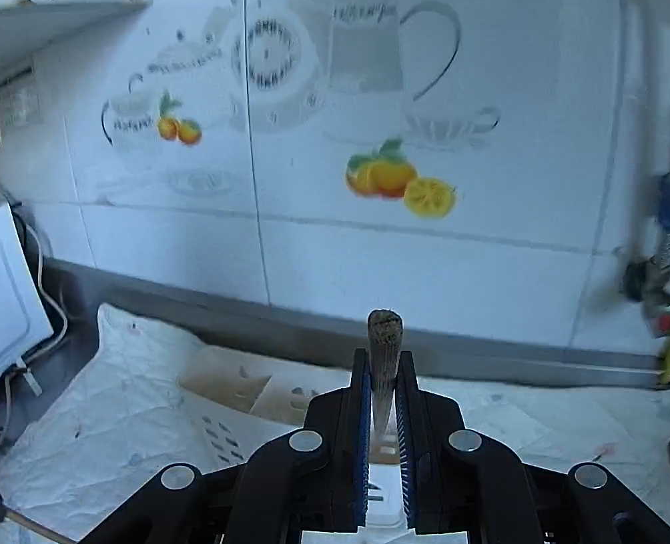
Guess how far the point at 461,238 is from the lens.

around 356 millimeters

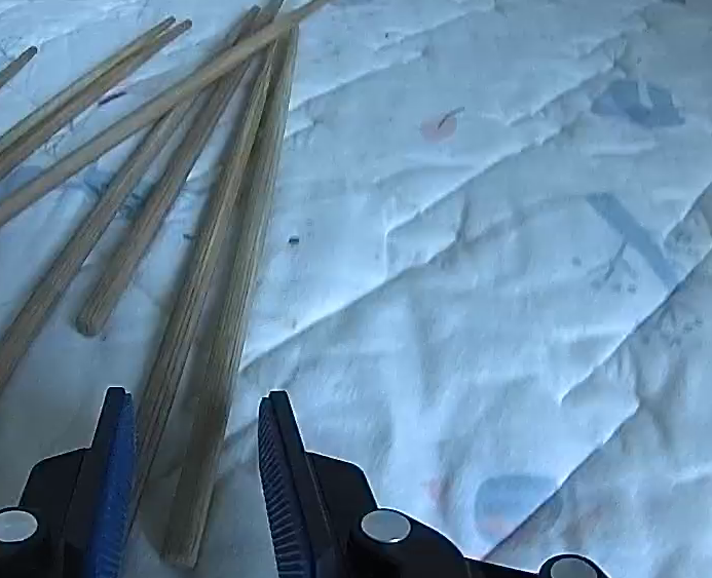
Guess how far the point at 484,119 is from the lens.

around 234 millimeters

